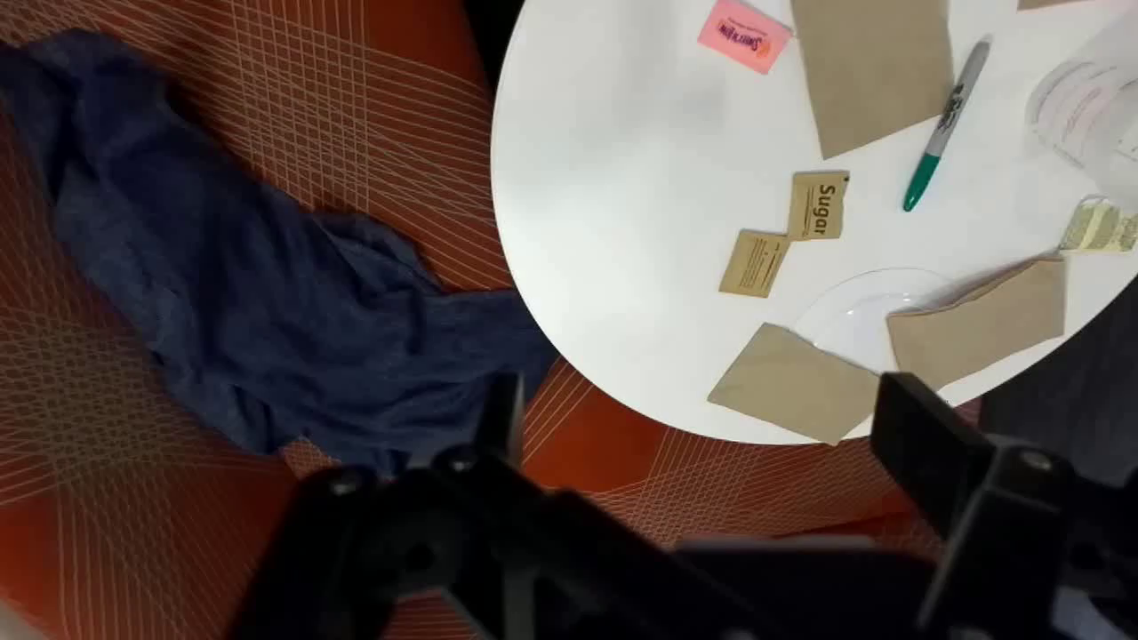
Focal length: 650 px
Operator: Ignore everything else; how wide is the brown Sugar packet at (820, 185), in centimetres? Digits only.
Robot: 4.5
